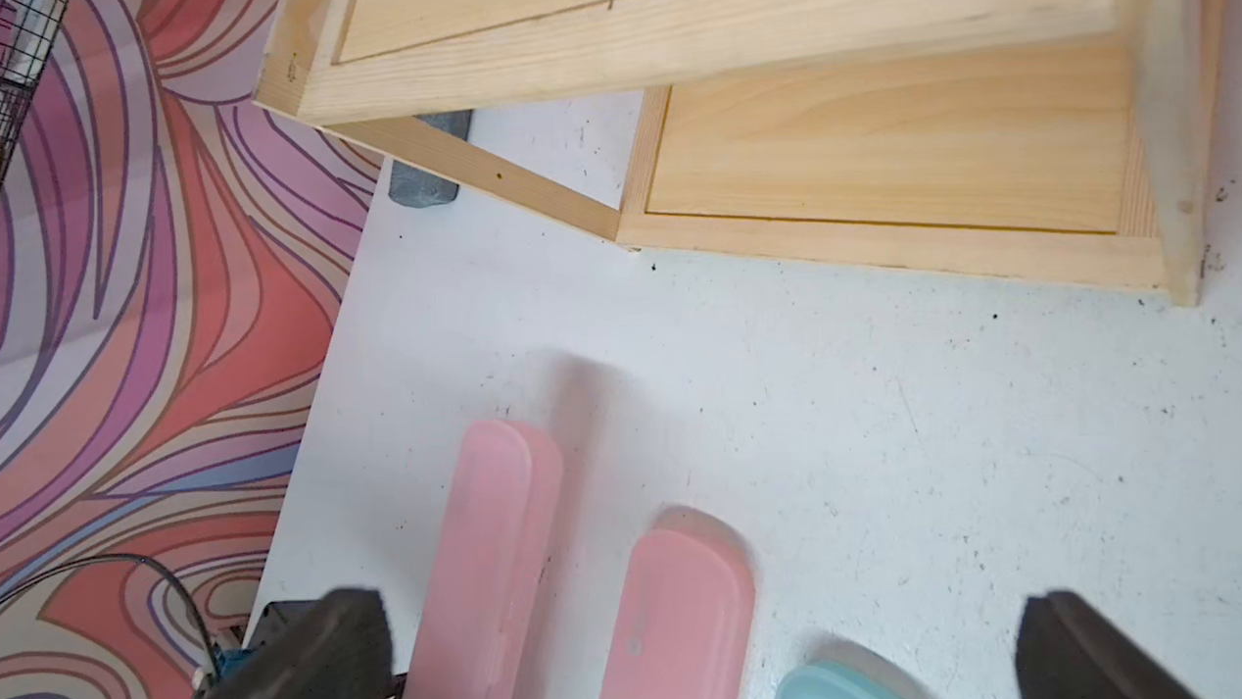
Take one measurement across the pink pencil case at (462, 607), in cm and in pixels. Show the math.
Physical size ≈ 6.6 cm
Edges: (426, 599), (528, 623)
Size in pixels = √((528 - 426)² + (623 - 599)²) = 105 px
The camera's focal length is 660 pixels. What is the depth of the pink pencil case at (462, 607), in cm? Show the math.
Distance = focal length · physical size / size in pixels = 660 · 6.6 / 105 = 41.5 cm
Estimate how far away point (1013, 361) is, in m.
0.29
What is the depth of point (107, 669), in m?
0.59
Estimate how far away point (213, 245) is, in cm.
61.7
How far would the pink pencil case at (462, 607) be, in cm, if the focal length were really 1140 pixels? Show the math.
Distance = focal length · physical size / size in pixels = 1140 · 6.6 / 105 = 71.7 cm
